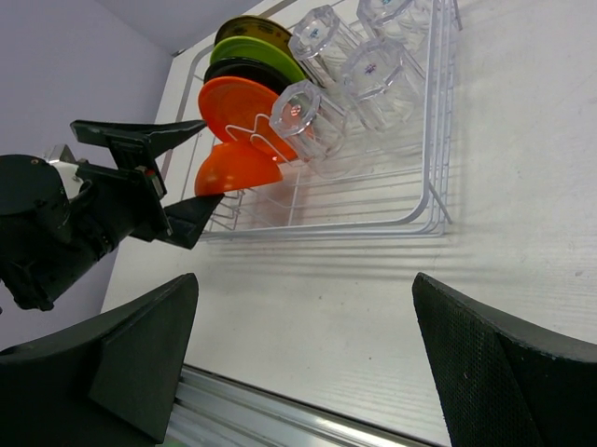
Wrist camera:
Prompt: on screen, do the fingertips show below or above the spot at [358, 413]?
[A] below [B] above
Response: B

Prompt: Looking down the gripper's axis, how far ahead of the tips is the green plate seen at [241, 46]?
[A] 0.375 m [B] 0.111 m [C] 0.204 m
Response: A

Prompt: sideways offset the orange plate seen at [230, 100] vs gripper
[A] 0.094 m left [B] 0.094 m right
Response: A

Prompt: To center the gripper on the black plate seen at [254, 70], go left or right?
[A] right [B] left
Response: B

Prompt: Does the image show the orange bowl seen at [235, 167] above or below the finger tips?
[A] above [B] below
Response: A

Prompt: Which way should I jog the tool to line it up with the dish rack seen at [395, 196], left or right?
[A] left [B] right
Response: B

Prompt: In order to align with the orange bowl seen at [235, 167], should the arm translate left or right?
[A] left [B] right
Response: A

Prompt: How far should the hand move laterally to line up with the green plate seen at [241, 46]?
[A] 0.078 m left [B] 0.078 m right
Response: A

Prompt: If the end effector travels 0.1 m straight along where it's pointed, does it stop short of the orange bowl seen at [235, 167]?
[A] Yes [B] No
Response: A

